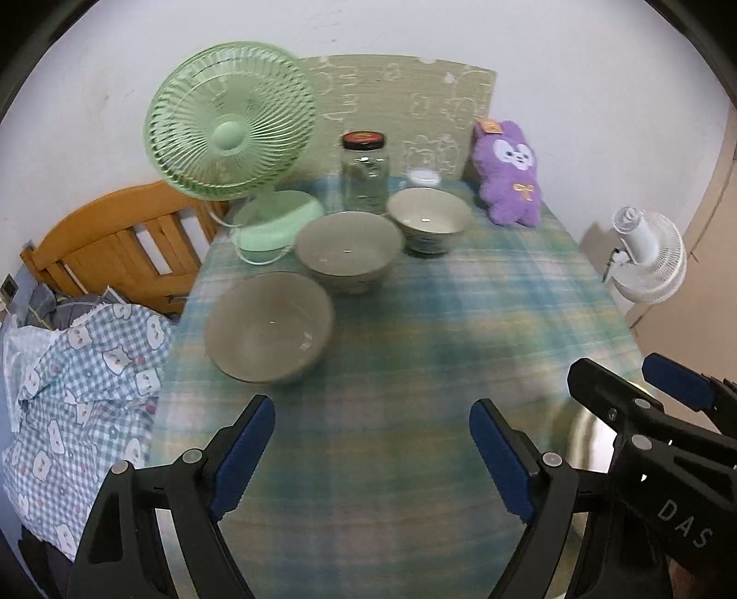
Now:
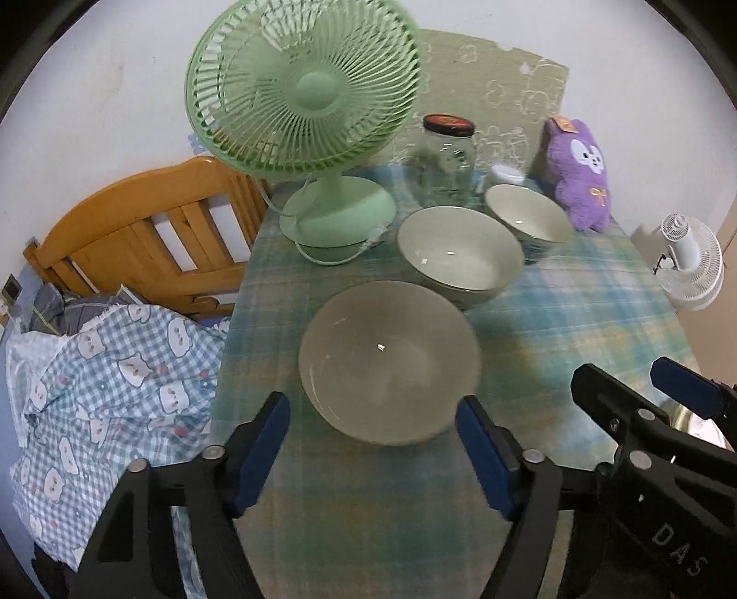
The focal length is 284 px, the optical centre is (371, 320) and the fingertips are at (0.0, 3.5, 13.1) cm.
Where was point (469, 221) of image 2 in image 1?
[360, 223]
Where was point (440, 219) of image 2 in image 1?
[334, 223]
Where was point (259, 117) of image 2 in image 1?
[194, 154]
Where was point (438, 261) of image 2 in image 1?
[335, 257]
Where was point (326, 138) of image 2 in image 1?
[244, 167]
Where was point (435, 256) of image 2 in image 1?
[333, 254]
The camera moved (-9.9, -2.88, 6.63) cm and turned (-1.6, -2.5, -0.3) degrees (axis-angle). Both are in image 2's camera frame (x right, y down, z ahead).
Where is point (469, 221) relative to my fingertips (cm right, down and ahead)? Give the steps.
In image 1: (360, 223)
Lens distortion: too large to triangulate
Depth by eye ≈ 28.6 cm
Right of the camera ≈ 10.8 cm
Down from the camera ≈ -11.0 cm
From the fingertips = (right, down, depth) − fingertips = (10.8, -11.0, 28.6) − (0.0, 3.5, 13.1) = (10.8, -14.5, 15.5) cm
Would the fingertips close on that exact spot? no
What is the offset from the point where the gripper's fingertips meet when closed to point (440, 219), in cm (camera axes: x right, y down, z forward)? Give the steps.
In image 1: (334, 223)
Lens distortion: small
With the camera's turn undone = (334, 223) rotated by (1.6, 2.5, 0.3) degrees = (347, 214)
Disparity in x = 347 − 440 = -93 px
Pixels from centre = 347 − 371 = -24 px
Depth = (focal length × move right − pixels from centre × move ahead) / disparity = (284 × (-9.9) − (-24) × 6.63) / (-93) = (-2811.6 − (-159.12)) / (-93) = -2652.48 / (-93) = 28.5 cm
Right of the camera ≈ 7.4 cm
Down from the camera ≈ -11.0 cm
From the fingertips = (right, down, depth) − fingertips = (7.4, -11.0, 28.5) − (0.0, 3.5, 13.1) = (7.4, -14.5, 15.4) cm
Would the fingertips close on that exact spot? no
